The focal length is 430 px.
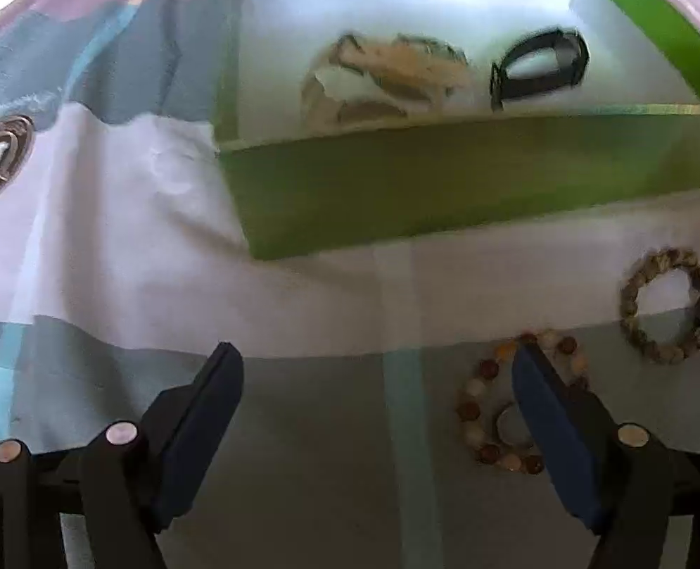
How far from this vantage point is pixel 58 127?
0.197m

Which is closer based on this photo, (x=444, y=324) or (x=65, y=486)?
(x=65, y=486)

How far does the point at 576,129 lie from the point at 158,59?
25.1 cm

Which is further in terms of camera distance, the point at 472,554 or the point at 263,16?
the point at 263,16

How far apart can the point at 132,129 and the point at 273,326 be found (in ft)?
0.472

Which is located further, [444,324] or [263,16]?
[263,16]

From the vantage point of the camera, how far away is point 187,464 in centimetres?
7.8

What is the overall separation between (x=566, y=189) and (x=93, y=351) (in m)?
0.210

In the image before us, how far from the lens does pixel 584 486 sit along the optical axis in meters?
0.067

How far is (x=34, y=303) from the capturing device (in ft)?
0.488

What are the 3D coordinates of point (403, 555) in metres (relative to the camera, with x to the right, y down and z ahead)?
(0.017, 0.096, 0.131)

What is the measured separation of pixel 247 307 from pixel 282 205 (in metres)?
0.047

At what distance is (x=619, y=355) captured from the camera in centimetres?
16.0

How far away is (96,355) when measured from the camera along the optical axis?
0.500ft

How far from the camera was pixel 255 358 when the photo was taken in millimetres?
162

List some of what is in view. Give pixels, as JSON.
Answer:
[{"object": "reddish bracelet", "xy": [492, 407]}]

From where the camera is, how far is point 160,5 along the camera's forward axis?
0.270 meters

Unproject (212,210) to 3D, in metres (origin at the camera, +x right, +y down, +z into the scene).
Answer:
(-0.063, -0.033, 0.189)
